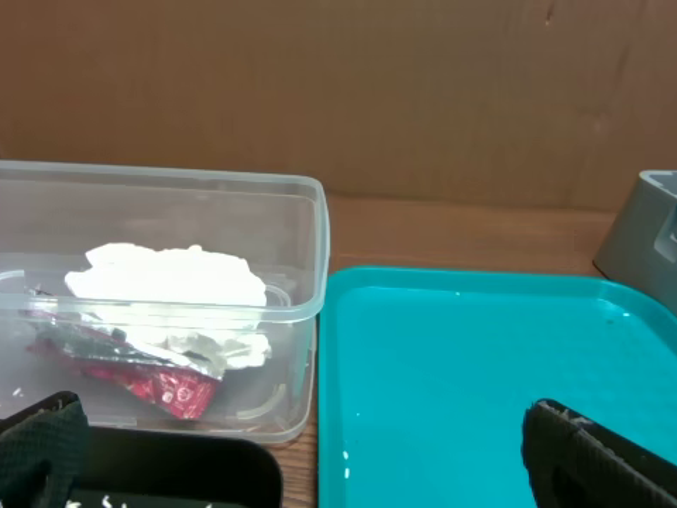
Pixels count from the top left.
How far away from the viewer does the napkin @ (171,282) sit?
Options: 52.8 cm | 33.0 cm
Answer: 33.0 cm
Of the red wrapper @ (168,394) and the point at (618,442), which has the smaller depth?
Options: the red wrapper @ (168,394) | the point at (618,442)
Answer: the point at (618,442)
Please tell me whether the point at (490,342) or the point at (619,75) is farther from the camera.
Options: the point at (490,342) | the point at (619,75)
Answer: the point at (619,75)
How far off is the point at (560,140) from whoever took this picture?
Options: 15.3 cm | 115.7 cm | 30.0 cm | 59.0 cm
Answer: 59.0 cm
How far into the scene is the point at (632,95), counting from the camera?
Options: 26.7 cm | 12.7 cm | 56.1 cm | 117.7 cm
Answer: 56.1 cm
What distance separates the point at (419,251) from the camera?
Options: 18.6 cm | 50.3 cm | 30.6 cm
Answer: 50.3 cm
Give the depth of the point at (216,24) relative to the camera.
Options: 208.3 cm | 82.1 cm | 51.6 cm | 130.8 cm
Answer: 51.6 cm
